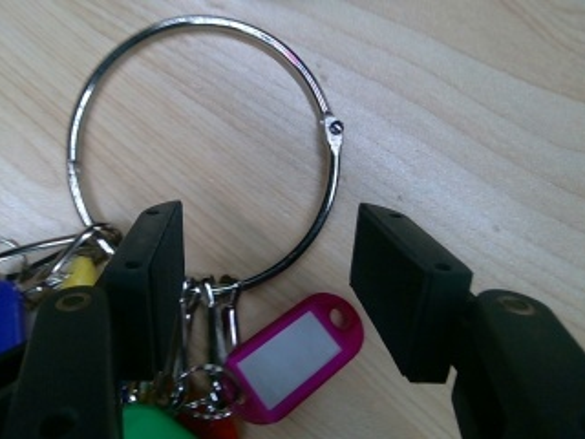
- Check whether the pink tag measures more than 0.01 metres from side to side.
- yes
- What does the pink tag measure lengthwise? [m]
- Probably 0.046 metres.
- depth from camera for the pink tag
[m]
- I'd estimate 0.110 metres.
